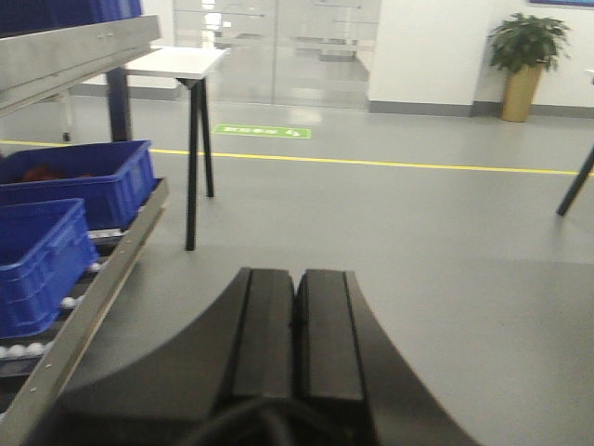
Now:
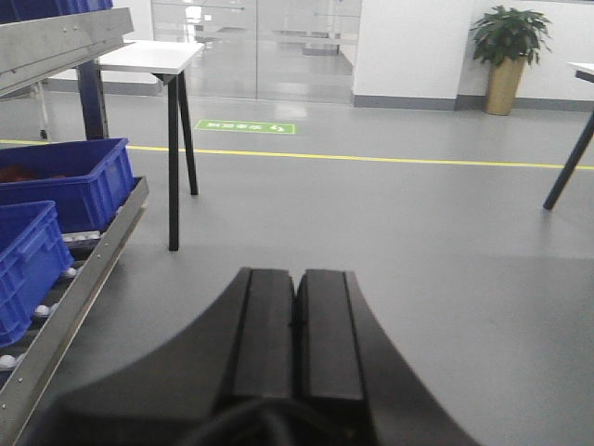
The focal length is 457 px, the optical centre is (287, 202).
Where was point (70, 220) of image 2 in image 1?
[94, 218]
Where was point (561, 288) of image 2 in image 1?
[571, 294]
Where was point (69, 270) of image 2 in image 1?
[93, 265]
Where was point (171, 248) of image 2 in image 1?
[187, 248]
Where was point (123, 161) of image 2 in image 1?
[146, 162]
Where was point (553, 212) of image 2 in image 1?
[566, 218]
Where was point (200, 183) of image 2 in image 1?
[216, 185]
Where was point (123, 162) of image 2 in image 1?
[146, 163]
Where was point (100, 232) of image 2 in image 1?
[122, 230]
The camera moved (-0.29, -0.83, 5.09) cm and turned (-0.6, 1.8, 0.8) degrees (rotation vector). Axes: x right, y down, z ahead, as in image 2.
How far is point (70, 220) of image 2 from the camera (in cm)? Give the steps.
Same point in image 1: (94, 218)
Lens distortion: small
Corrected for the turn = (94, 218) rotated by (0.6, -1.8, -0.8) degrees = (77, 216)
Parallax in x = 77 - 70 = 7 px, too small to triangulate
Depth by eye ≈ 128.8 cm
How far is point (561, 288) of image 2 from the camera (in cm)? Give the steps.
Same point in image 1: (571, 294)
Lens distortion: small
Corrected for the turn = (571, 294) rotated by (0.6, -1.8, -0.8) degrees = (552, 284)
Parallax in x = 552 - 561 = -9 px, too small to triangulate
Depth by eye ≈ 176.4 cm
